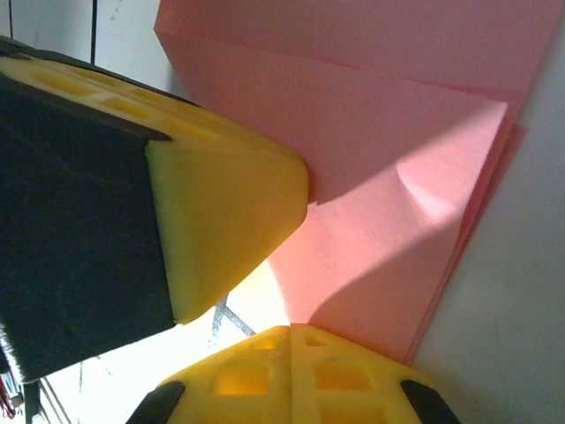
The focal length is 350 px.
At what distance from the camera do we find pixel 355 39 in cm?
7.2

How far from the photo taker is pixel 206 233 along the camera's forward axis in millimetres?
61

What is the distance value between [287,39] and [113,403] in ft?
0.686

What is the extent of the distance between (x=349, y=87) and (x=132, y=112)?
0.045 meters

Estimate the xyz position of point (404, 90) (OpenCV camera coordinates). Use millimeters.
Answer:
(24, -24, 67)

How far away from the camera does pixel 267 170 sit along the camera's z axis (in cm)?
6.9

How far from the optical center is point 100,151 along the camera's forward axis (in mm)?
50

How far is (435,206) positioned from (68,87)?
7.4cm

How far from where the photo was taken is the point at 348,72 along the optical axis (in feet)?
0.243

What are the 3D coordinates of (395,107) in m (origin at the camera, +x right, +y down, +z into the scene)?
(0.023, -0.022, 0.069)

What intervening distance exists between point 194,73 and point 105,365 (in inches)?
6.69

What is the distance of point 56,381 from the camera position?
26.3 cm

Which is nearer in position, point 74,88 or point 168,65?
point 74,88

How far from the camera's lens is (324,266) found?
0.284ft

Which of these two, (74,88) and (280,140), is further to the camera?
(280,140)

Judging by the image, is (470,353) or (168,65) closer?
(470,353)

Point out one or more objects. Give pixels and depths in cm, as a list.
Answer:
- folded paper (388, 221): 7.4 cm

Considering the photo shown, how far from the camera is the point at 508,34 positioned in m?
0.056
